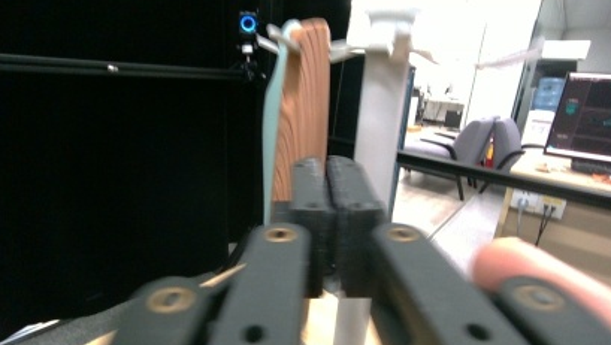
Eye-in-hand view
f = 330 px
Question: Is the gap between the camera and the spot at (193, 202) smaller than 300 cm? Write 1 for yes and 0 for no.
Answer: 1

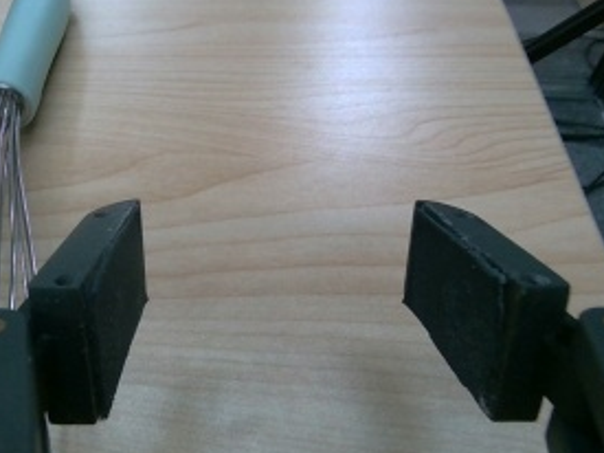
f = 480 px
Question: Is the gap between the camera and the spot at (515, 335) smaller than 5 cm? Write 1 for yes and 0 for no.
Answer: 0

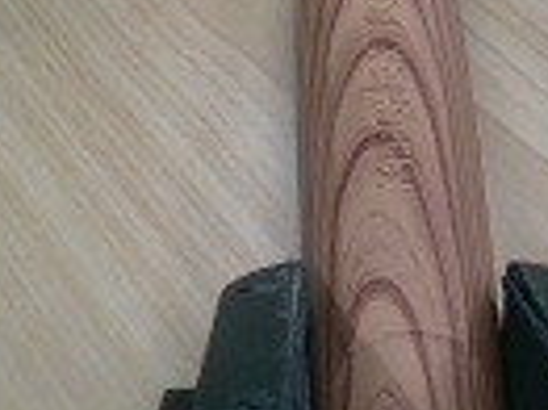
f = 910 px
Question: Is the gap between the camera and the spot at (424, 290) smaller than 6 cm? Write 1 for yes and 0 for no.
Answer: 0

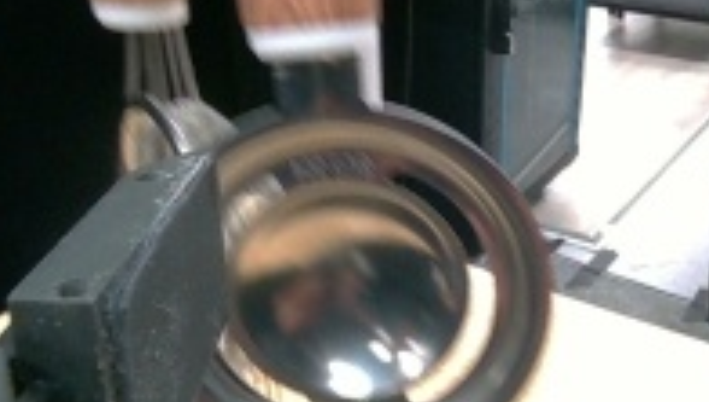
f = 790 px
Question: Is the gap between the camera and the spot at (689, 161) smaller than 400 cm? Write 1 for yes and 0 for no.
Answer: 1

